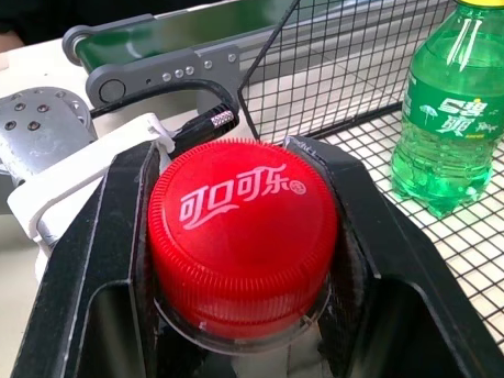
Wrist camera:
How wide is the red cap at 242,236, for grasping purposes?
[A] 3 cm
[B] 5 cm
A
What's the z-distance of the red cap at 242,236 from the camera?
[A] 4 cm
[B] 12 cm
[C] 7 cm
[D] 2 cm
C
